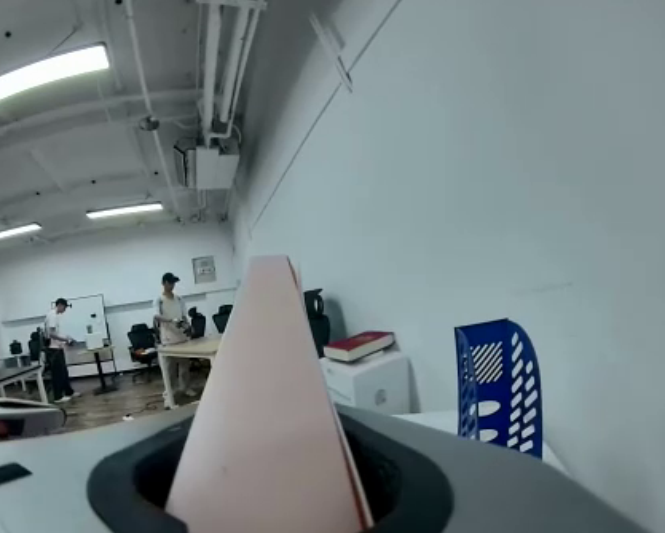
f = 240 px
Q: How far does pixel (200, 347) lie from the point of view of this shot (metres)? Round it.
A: Somewhere near 2.23 m.
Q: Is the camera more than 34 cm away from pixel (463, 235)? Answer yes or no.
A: yes
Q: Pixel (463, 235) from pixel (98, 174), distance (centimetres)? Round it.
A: ~452 cm
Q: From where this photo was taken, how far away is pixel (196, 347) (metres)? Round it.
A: It's about 2.25 m away.
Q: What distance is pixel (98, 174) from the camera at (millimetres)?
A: The depth is 2520 mm.
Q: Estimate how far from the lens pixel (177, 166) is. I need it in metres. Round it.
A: I'd estimate 2.55 m.
